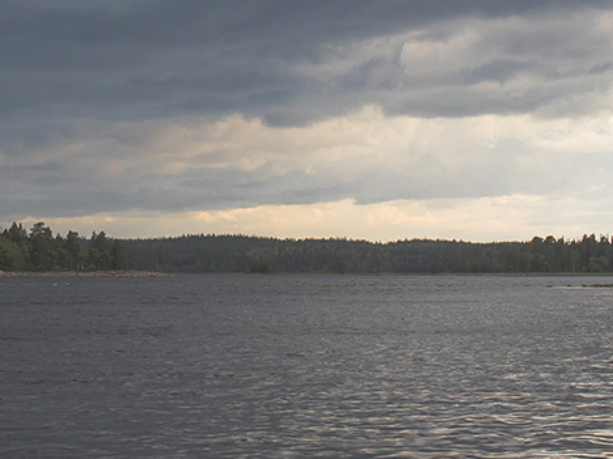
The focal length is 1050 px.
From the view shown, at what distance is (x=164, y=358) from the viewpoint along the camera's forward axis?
6046 centimetres

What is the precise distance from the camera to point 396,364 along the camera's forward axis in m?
58.8

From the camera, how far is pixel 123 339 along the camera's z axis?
77102mm

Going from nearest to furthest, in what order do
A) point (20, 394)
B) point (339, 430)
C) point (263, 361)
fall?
1. point (339, 430)
2. point (20, 394)
3. point (263, 361)

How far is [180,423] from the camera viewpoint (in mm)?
34784

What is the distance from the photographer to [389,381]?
4955cm

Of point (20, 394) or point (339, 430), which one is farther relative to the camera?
point (20, 394)

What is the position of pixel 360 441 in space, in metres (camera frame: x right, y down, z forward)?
(1.45, 6.14, 31.59)

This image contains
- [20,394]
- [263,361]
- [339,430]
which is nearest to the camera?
[339,430]

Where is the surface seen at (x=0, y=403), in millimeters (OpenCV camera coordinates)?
(-11643, 6602, 39401)

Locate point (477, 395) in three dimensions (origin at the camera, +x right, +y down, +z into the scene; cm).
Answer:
(666, 662, 4397)

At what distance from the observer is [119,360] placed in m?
59.2

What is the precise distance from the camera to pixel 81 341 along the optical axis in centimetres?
7336

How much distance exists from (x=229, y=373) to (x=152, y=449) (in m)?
22.8

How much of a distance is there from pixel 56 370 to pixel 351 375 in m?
14.6

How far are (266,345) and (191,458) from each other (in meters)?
44.1

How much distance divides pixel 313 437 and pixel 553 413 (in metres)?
10.3

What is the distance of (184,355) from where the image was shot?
63550 mm

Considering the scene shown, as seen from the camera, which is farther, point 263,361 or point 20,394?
point 263,361

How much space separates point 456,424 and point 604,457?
6537 millimetres

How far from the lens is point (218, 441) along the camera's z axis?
3116 cm

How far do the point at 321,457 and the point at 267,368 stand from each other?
2705 centimetres
